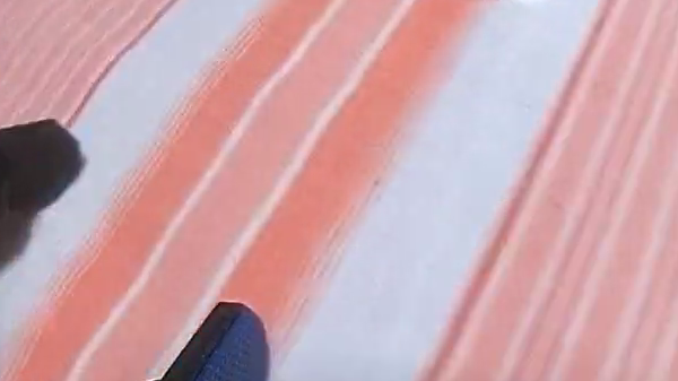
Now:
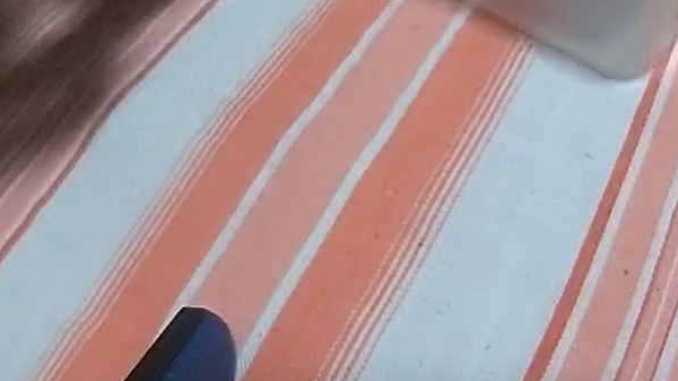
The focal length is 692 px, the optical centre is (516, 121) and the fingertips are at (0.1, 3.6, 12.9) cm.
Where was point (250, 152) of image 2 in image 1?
[228, 105]
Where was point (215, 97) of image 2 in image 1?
[201, 59]
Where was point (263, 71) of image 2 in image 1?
[245, 34]
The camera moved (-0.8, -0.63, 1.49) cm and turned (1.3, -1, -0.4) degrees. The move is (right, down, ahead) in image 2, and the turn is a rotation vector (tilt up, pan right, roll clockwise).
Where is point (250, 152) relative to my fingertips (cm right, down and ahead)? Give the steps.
Same point in image 1: (228, 105)
Lens distortion: noticeable, but triangulation still works here
Without the rotation = (228, 105) rotated by (-1.3, 1, 0.4) degrees = (242, 119)
Shift in y = 119 - 152 = -33 px
Pixels from centre = 119 - 121 = -2 px
Depth = (focal length * move down - pixels from centre * move ahead) / shift = (692 * (-0.63) - (-2) * 1.49) / (-33) = (-435.96 - (-2.98)) / (-33) = -432.98 / (-33) = 13.1 cm
Right of the camera ~ -5.3 cm
Down from the camera ~ 0.6 cm
From the fingertips = (right, down, depth) - fingertips = (-5.3, 0.6, 13.1) - (0.1, 3.6, 12.9) = (-5.4, -3.0, 0.2) cm
Is that point where the fingertips would close? no
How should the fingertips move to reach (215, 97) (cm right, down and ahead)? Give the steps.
Same point in image 1: (201, 59)
Lens distortion: too large to triangulate
Depth ~ 13.6 cm
Right of the camera ~ -6.3 cm
Down from the camera ~ -0.5 cm
From the fingertips = (right, down, depth) - fingertips = (-6.3, -0.5, 13.6) - (0.1, 3.6, 12.9) = (-6.4, -4.1, 0.7) cm
Is that point where the fingertips would close? no
